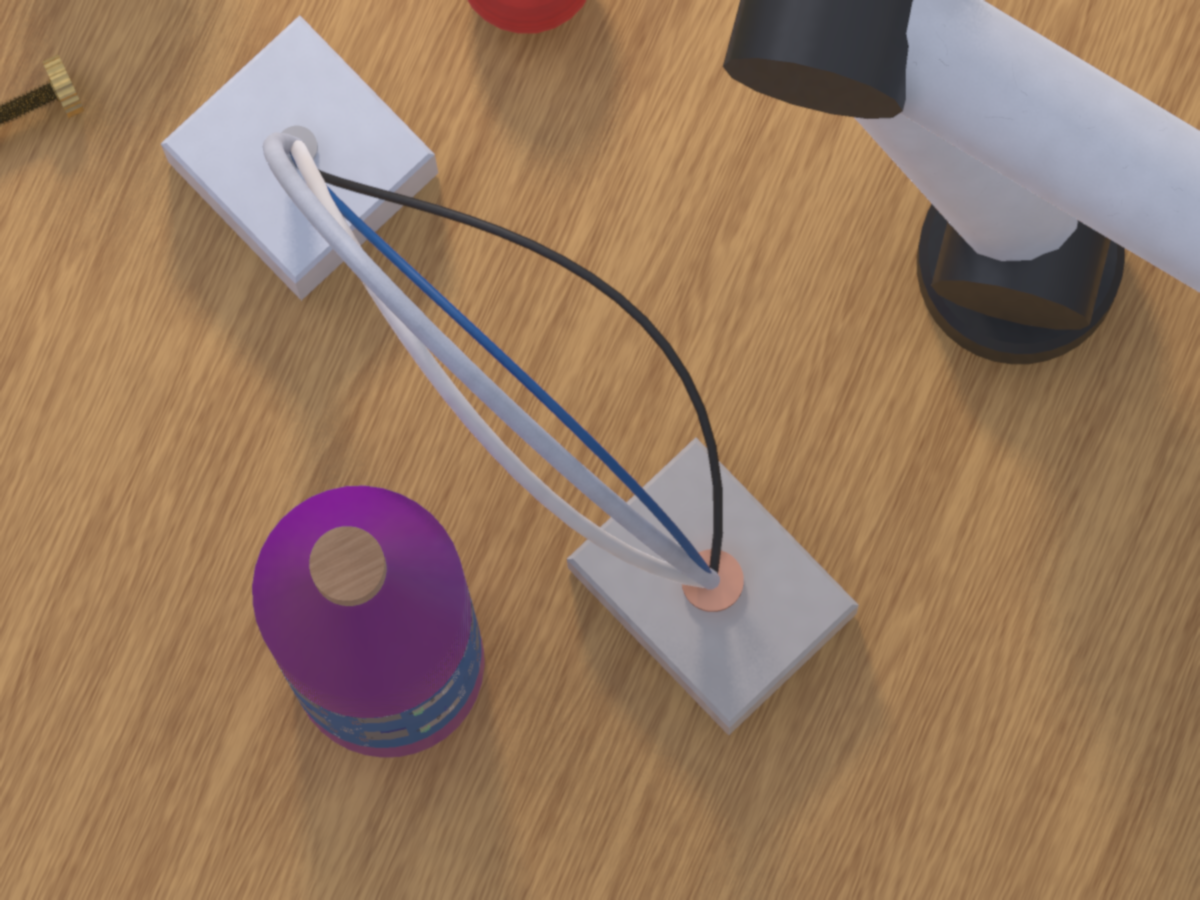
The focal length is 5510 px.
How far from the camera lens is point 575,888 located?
2.487 meters

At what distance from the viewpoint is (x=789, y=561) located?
8.127ft

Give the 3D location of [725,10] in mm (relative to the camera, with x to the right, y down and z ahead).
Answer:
(58, -204, 2553)

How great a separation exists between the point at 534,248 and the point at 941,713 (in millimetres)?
295

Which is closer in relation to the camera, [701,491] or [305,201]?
[305,201]

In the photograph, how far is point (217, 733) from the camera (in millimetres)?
2501

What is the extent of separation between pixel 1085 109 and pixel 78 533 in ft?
1.979

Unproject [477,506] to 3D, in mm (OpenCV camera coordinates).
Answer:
(-56, 26, 2517)

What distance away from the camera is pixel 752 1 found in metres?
2.110

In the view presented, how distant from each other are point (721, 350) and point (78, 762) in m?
0.348

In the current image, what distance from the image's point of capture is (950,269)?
2.411m

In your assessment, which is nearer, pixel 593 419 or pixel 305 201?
pixel 305 201

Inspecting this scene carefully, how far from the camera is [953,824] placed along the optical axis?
8.168ft

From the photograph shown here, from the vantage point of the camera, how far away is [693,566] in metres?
2.422

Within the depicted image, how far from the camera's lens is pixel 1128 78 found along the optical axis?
254.5 cm

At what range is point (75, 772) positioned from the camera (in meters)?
2.499

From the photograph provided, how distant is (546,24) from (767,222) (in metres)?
0.137

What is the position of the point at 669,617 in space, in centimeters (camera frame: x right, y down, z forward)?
(3.1, 7.5, 247.4)

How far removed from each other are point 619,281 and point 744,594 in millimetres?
163

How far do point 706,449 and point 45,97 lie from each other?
34.6 cm
